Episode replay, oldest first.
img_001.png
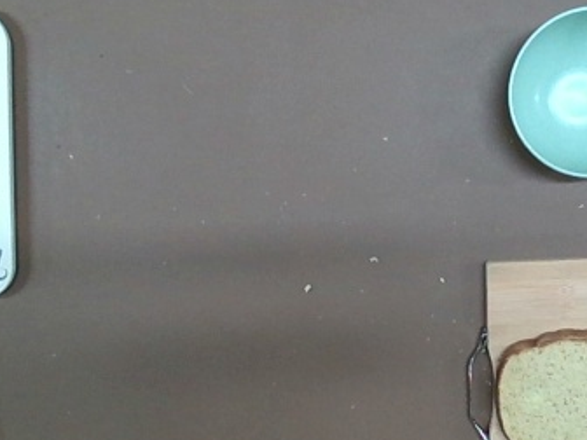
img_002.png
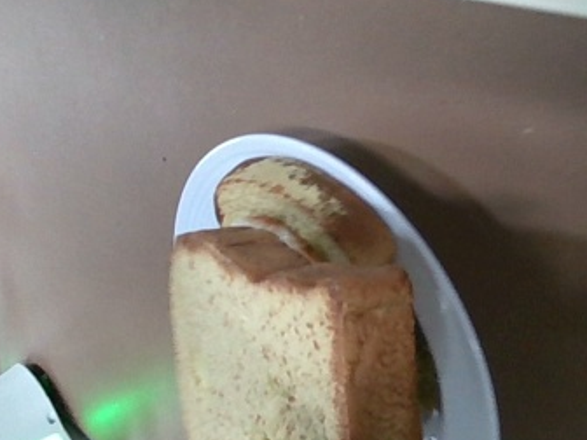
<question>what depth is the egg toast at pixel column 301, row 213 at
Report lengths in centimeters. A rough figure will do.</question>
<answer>About 27 centimeters.</answer>
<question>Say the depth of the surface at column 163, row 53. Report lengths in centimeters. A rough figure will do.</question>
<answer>About 40 centimeters.</answer>
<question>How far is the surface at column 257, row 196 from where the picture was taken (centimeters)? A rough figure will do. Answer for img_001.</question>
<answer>About 62 centimeters.</answer>
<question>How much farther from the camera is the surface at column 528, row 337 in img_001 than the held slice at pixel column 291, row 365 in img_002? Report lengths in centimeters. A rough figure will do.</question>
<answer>41 centimeters.</answer>
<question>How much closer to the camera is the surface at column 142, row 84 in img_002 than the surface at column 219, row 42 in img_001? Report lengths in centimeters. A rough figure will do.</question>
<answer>18 centimeters.</answer>
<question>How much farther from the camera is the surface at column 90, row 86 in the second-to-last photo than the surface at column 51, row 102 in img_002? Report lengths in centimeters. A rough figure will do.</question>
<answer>10 centimeters.</answer>
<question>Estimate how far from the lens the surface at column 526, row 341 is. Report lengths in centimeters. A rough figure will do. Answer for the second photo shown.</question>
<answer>About 26 centimeters.</answer>
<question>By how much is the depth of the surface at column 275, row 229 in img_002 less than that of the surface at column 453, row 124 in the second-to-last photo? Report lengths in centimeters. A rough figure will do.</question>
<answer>30 centimeters.</answer>
